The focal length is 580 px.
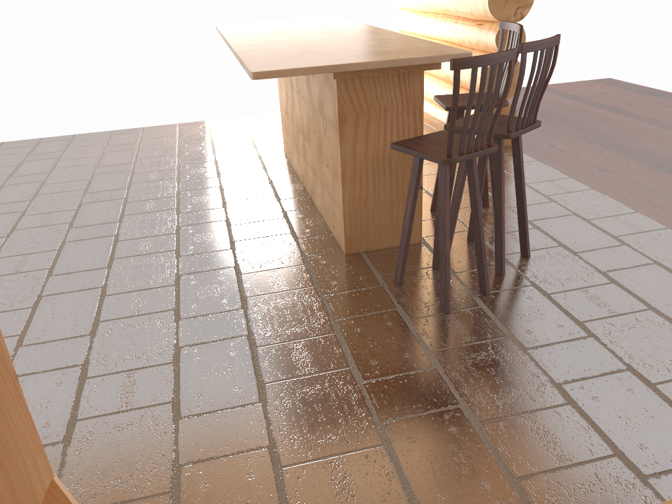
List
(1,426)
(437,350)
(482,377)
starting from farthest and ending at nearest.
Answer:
1. (437,350)
2. (482,377)
3. (1,426)

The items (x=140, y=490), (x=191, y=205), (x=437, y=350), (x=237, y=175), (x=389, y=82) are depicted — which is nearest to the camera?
(x=140, y=490)

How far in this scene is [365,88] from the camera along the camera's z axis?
134 inches

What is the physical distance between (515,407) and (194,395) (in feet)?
4.61

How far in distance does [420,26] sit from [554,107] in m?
1.93

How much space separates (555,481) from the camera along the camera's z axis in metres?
2.10

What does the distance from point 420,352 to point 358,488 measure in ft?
2.85

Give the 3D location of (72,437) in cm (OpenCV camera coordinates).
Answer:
(-110, 77, 243)

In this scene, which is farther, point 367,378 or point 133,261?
point 133,261

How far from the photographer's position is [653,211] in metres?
4.20

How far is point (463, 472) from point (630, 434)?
0.70m

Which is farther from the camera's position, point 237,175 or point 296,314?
point 237,175

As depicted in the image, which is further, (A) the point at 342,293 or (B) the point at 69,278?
(B) the point at 69,278

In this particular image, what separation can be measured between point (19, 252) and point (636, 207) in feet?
14.7

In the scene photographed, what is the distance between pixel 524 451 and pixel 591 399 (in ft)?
1.48

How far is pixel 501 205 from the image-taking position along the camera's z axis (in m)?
3.34

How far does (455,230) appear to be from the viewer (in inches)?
161

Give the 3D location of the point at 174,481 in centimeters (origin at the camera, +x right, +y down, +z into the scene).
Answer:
(-61, 86, 219)

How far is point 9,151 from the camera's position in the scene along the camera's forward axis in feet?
21.9

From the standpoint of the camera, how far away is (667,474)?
2099 millimetres

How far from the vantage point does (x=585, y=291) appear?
10.7 feet

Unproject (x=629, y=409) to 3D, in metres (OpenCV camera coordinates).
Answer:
(1.21, 0.65, 2.40)

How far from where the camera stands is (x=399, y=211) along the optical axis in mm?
3800
